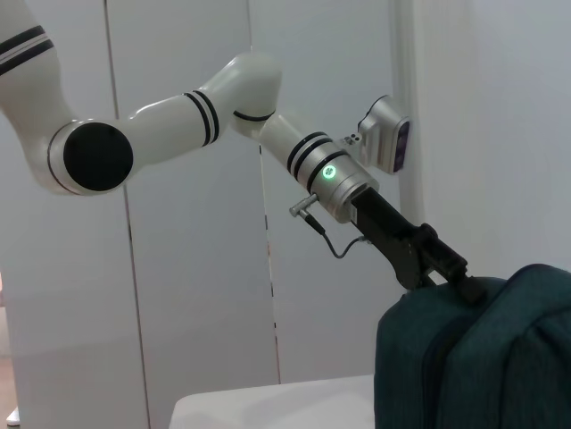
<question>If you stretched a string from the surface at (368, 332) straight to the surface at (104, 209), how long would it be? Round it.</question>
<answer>0.9 m</answer>
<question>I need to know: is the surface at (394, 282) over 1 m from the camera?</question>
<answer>Yes</answer>
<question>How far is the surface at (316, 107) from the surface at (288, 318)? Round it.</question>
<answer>0.6 m</answer>
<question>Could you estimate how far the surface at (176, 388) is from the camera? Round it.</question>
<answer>1.6 m</answer>
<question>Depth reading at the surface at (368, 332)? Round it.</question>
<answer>1.6 m</answer>
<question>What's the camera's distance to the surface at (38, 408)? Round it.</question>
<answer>1.6 m</answer>
